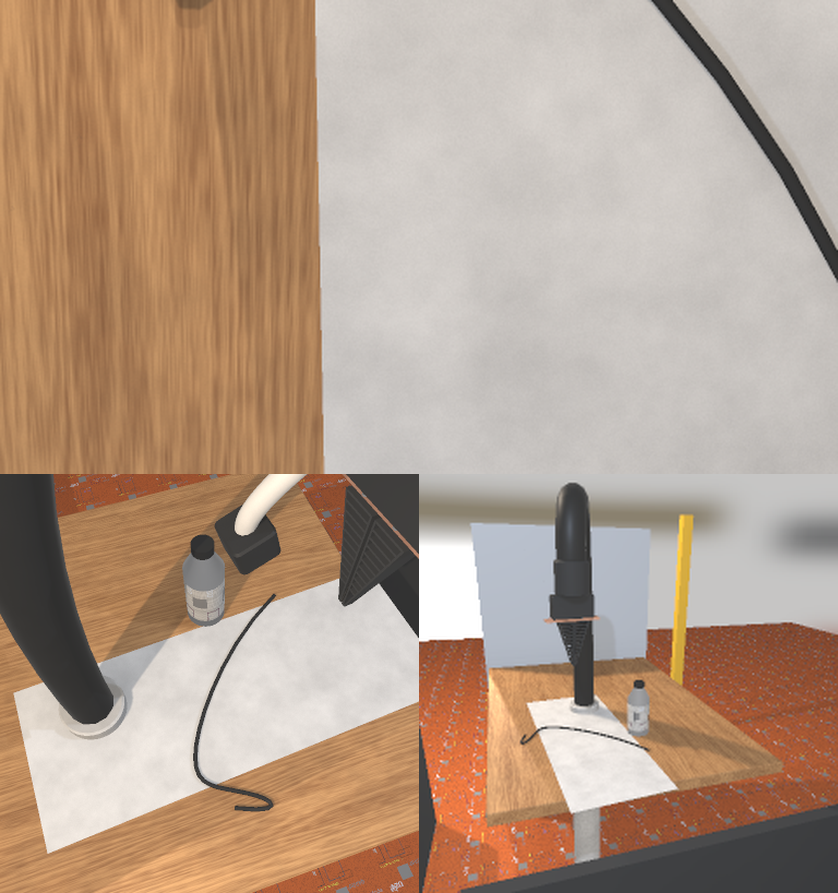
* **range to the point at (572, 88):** 30.7 cm
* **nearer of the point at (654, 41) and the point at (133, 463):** the point at (654, 41)
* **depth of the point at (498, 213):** 32.2 cm
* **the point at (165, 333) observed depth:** 35.3 cm
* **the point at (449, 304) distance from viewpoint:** 33.4 cm
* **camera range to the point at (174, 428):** 36.3 cm
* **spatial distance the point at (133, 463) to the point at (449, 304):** 15.9 cm
